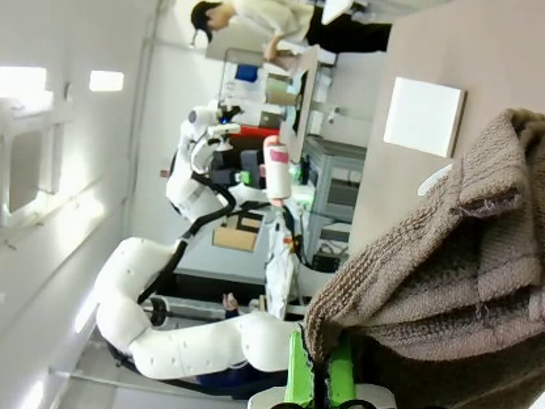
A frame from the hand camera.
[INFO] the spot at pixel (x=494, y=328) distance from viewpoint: 11.1 centimetres.
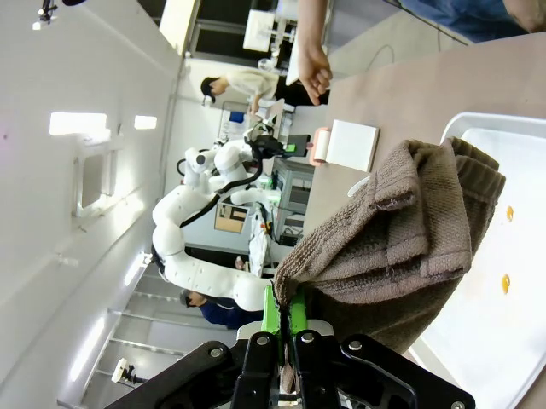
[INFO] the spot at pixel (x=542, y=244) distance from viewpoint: 24.5 centimetres.
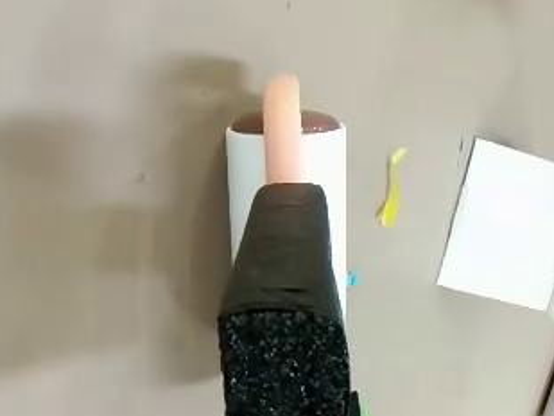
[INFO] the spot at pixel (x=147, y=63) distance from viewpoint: 22.1 centimetres.
